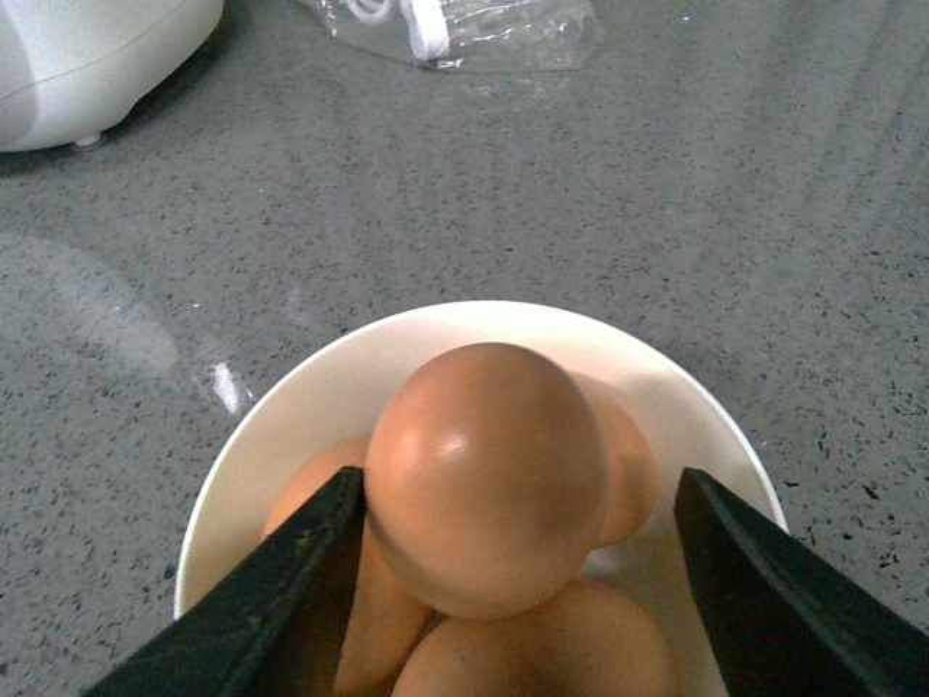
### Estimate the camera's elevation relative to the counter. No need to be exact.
153 mm

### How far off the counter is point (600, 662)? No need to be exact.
41 mm

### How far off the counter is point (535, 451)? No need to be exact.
74 mm

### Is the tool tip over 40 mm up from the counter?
yep

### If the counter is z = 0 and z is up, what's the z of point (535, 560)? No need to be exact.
63 mm

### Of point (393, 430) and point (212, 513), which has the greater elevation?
point (393, 430)

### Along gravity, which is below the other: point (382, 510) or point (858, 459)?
point (858, 459)

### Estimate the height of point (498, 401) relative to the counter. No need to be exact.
78 mm

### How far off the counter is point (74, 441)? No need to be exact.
0 mm

